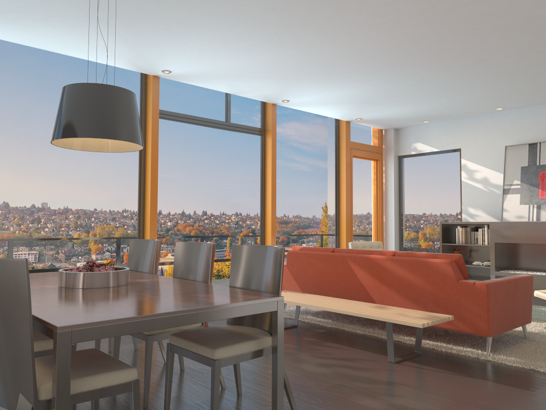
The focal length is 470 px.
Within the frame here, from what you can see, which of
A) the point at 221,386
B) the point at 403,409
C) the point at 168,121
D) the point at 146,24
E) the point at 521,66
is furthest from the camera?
the point at 168,121

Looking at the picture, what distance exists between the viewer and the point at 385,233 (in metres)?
10.1

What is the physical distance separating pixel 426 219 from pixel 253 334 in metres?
7.66

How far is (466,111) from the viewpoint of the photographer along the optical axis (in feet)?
28.0

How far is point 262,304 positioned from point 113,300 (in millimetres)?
751

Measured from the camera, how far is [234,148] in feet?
25.2

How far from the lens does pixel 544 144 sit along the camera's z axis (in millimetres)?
7833

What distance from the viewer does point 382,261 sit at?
4.52 m

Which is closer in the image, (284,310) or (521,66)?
(284,310)

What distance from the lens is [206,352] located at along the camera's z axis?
240cm

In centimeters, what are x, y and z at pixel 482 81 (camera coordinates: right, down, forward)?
(299, -170, 673)

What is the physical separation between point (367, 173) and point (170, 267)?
4884 mm

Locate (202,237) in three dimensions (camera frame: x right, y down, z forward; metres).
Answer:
(-1.07, 0.56, 7.22)

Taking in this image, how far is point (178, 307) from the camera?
7.18 ft

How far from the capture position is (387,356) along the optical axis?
13.0 feet

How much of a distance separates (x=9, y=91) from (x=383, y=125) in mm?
6833

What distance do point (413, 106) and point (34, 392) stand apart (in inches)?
298

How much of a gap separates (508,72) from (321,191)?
383 cm

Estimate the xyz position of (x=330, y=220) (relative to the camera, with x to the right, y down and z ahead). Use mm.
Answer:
(1116, 387, 9206)

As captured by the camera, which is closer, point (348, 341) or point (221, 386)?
point (221, 386)

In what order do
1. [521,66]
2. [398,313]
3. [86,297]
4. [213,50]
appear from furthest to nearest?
[521,66] > [213,50] > [398,313] > [86,297]

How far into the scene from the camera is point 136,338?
4108mm

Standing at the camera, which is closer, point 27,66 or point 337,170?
point 27,66
